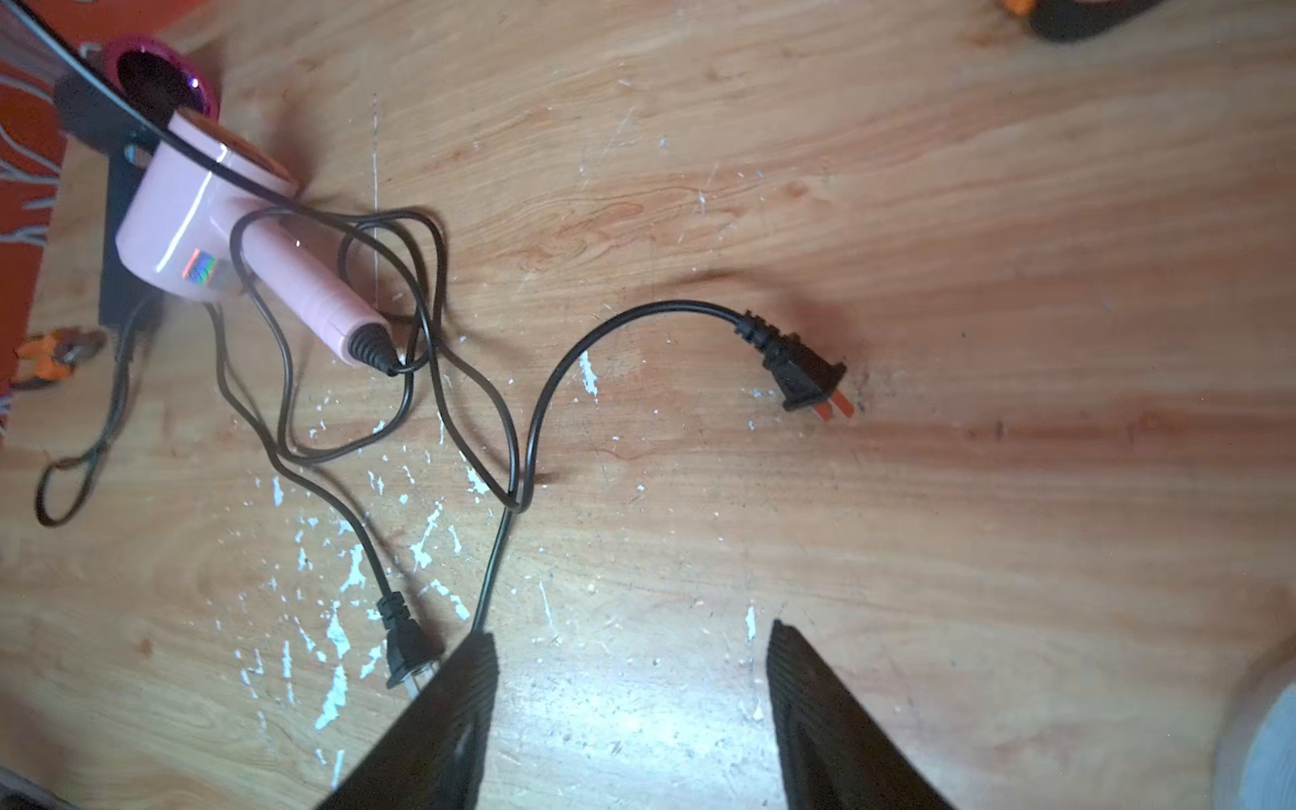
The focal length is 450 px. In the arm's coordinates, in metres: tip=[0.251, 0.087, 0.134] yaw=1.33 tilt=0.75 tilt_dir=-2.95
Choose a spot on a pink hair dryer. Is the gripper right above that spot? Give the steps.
Pink hair dryer: at (186, 209)
Spot straight below the gripper: (732, 569)
Gap right in the image ~ -0.359 m
Gap up in the image ~ 0.209 m
Image right, in the arm's axes = (cos(yaw), sin(yaw)) = (cos(1.33), sin(1.33)) = (0.238, 0.971)
Image up, in the arm's axes = (-sin(yaw), cos(yaw)) = (-0.971, 0.238)
Move = gap right * image right + gap up * image up = -0.359 * (0.238, 0.971) + 0.209 * (-0.971, 0.238) = (-0.288, -0.299) m
Target = tip + move = (0.251, 0.087) + (-0.288, -0.299) = (-0.037, -0.212) m
Length of the move = sqrt((-0.288)**2 + (-0.299)**2) = 0.415 m
Lined up (within 0.02 m)? 0.415 >= 0.02, so no
